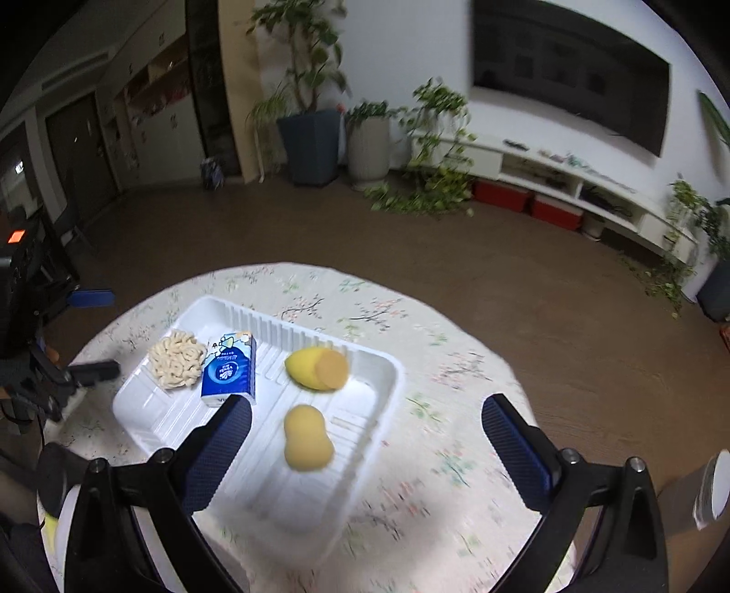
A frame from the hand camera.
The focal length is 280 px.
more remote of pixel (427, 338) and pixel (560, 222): Pixel (560, 222).
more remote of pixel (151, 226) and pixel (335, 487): Pixel (151, 226).
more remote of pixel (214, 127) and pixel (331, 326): Pixel (214, 127).
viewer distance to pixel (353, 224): 5 ft.
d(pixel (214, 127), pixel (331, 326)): 8 ft.
